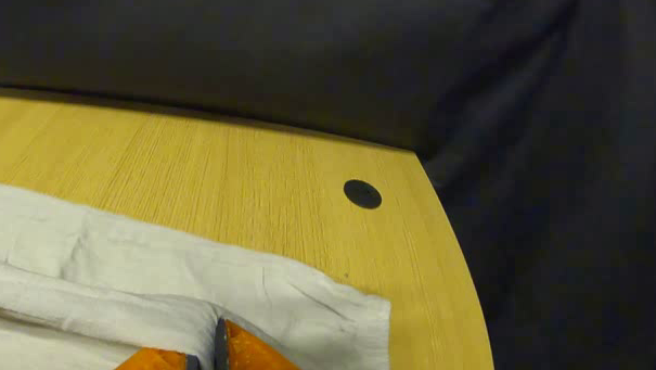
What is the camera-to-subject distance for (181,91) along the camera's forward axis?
1.463 feet

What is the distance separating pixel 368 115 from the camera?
541mm

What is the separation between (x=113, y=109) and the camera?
1.443 feet

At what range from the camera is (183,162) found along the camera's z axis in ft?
1.315

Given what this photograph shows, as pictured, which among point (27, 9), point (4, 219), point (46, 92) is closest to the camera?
point (4, 219)

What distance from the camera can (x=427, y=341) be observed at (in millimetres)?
318

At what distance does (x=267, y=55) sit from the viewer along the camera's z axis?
435 millimetres

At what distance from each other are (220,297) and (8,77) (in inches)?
19.77

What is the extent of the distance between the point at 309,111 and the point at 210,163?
0.593ft

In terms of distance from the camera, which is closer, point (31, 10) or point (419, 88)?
point (31, 10)

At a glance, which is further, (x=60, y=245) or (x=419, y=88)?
(x=419, y=88)

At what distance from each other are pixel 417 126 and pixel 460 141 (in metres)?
0.109

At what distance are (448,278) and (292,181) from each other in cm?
24.2

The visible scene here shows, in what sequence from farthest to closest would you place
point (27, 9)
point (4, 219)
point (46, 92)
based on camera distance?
point (46, 92) → point (27, 9) → point (4, 219)

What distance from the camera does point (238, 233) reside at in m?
0.344

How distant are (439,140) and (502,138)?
0.153 metres

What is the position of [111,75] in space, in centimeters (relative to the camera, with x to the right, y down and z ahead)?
(-29.1, -17.9, 39.8)

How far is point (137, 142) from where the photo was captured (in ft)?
1.309

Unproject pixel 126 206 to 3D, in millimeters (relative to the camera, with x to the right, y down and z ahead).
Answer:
(-202, 26, 312)

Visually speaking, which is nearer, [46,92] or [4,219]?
[4,219]

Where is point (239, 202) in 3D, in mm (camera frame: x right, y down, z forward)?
(-98, 22, 379)

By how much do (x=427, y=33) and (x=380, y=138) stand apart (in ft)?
0.694

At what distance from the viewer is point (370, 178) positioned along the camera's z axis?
510 millimetres
